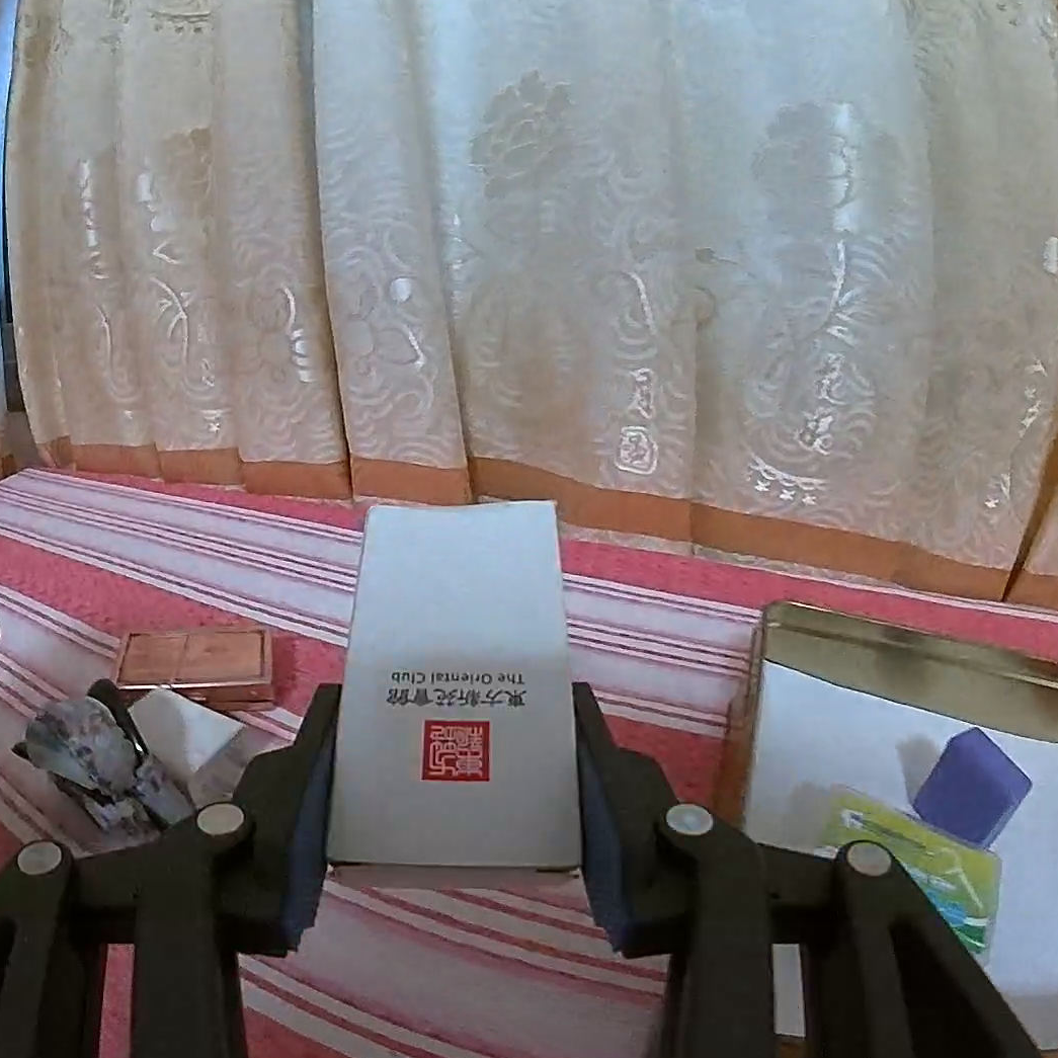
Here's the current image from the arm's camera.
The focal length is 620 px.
<question>In the real world, how wide is the white carton?</question>
<answer>1.6 inches</answer>
